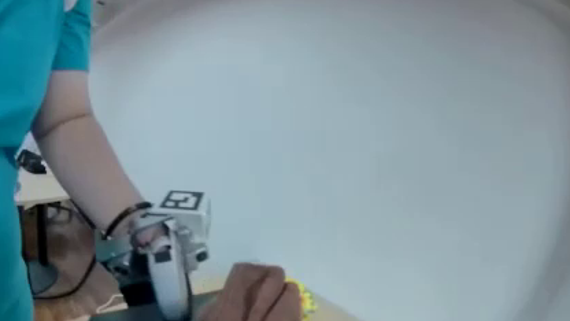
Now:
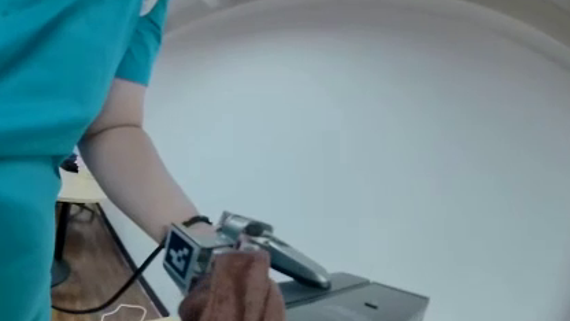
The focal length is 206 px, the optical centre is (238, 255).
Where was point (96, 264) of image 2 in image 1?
[82, 261]
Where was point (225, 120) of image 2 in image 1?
[184, 91]
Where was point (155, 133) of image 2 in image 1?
[117, 118]
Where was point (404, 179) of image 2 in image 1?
[372, 124]
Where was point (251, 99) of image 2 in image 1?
[208, 66]
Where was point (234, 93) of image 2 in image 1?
[191, 63]
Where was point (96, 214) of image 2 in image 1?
[74, 212]
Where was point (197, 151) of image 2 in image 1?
[162, 128]
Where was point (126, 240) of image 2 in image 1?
hidden
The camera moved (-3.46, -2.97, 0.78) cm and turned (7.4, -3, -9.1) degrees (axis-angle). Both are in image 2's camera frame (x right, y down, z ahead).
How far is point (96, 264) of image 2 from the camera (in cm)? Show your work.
Same point in image 1: (82, 261)
Lens distortion: too large to triangulate
Depth by eye ≈ 164.0 cm
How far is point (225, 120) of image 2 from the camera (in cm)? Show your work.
Same point in image 1: (184, 91)
Lens distortion: too large to triangulate
Depth by eye ≈ 120.6 cm
